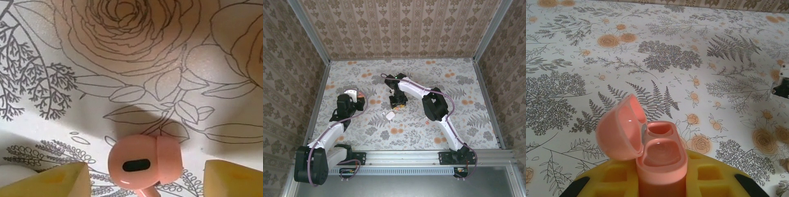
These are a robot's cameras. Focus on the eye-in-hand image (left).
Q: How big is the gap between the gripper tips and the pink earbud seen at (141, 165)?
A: Right now, the pink earbud seen at (141, 165) is 0.4 cm from the gripper tips.
